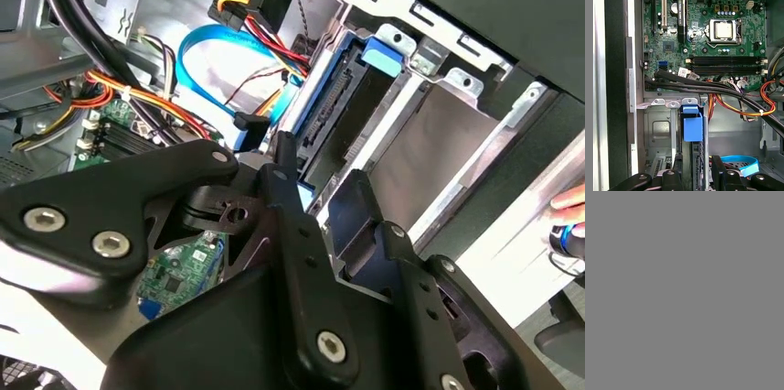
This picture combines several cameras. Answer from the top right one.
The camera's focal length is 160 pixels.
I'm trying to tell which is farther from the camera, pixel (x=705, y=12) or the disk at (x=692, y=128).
Comparing the disk at (x=692, y=128) and pixel (x=705, y=12), the more distant object is pixel (x=705, y=12).
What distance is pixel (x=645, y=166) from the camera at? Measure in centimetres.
The distance from the camera to pixel (x=645, y=166) is 30.4 centimetres.
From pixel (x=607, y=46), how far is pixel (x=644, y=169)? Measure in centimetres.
The distance from pixel (x=607, y=46) to pixel (x=644, y=169) is 21.9 centimetres.
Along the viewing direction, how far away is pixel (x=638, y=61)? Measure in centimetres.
Pixel (x=638, y=61) appears at a camera distance of 28.3 centimetres.
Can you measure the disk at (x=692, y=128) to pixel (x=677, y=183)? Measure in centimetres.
The distance from the disk at (x=692, y=128) to pixel (x=677, y=183) is 8.3 centimetres.
